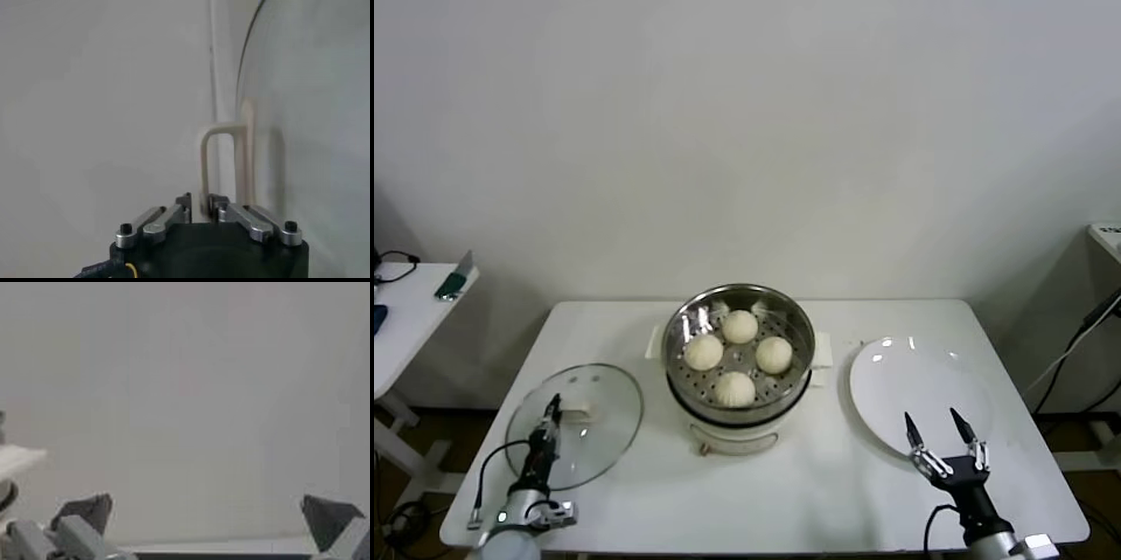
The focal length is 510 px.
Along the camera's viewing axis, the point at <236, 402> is 66 centimeters out.
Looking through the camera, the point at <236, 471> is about 68 centimeters away.
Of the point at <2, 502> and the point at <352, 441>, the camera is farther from the point at <352, 441>.
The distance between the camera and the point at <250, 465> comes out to 68 centimeters.
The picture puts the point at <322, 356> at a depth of 64 centimeters.
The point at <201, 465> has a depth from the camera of 68 centimeters.
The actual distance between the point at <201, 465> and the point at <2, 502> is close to 31 centimeters.
